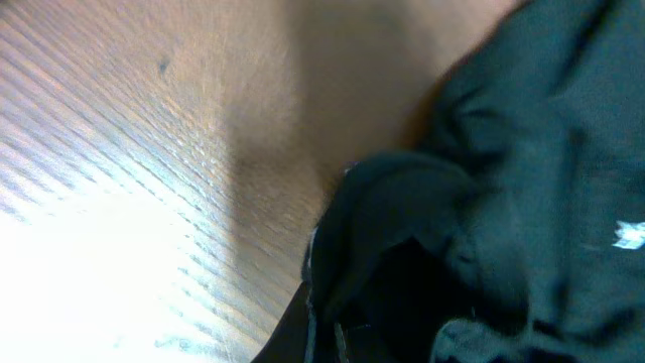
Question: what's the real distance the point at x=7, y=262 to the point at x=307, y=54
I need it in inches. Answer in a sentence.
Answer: The real-world distance between the point at x=7, y=262 and the point at x=307, y=54 is approximately 6.5 inches.

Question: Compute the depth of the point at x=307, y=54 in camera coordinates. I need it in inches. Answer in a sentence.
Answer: The distance between the camera and the point at x=307, y=54 comes out to 6.7 inches.

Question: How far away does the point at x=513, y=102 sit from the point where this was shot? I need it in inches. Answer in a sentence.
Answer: The depth of the point at x=513, y=102 is 8.4 inches.

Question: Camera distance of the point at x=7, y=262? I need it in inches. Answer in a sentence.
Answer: The point at x=7, y=262 lies at roughly 5.4 inches from the camera.

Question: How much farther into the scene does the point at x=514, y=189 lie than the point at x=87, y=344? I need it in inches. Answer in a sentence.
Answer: The point at x=514, y=189 is more remote from the camera than the point at x=87, y=344 by 2.7 inches.

